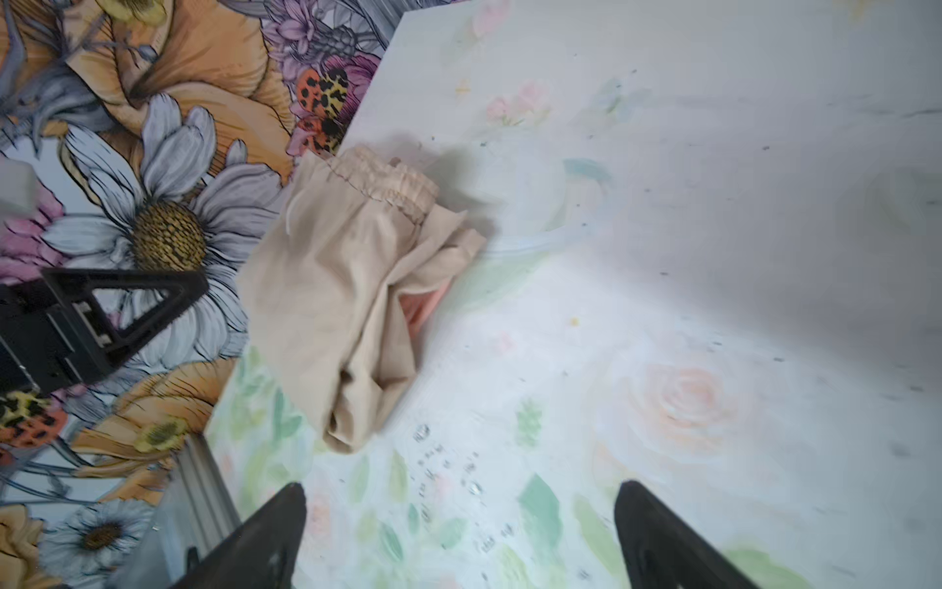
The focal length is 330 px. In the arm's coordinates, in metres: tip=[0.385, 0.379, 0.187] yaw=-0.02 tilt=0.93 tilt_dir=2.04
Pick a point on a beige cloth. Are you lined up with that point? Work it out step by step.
Beige cloth: at (361, 242)
Where the gripper would land, going straight down: (589, 455)
Gap right in the image ≈ -0.163 m
Gap up in the image ≈ 0.172 m
Image right, in the arm's axes = (cos(yaw), sin(yaw)) = (cos(-0.02), sin(-0.02)) = (1.000, -0.020)
Image up, in the arm's axes = (-sin(yaw), cos(yaw)) = (0.020, 1.000)
Move = gap right × image right + gap up × image up = -0.163 × (1.000, -0.020) + 0.172 × (0.020, 1.000) = (-0.160, 0.175) m
Target = tip + move = (0.385, 0.379) + (-0.160, 0.175) = (0.225, 0.554) m
Length of the move = √((-0.160)² + 0.175²) = 0.237 m
Lined up (within 0.02 m)? 0.237 ≥ 0.02, so no
